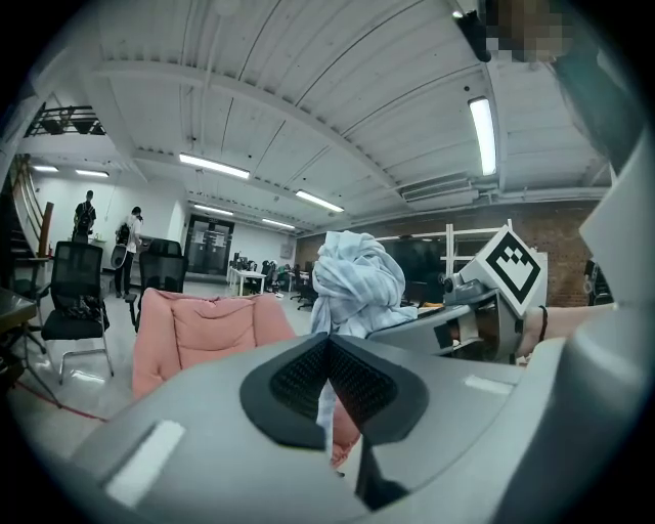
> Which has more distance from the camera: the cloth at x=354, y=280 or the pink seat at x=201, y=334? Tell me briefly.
The pink seat is deeper.
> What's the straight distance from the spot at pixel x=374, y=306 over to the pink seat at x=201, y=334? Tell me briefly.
About 715 millimeters apart.
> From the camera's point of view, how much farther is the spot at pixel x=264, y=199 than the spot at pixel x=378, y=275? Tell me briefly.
3853 millimeters.
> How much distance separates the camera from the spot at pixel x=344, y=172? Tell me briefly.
Estimated at 2716 millimeters.
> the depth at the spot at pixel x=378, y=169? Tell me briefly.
It's roughly 2391 millimeters from the lens.
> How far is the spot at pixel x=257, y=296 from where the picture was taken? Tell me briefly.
Approximately 799 millimeters.
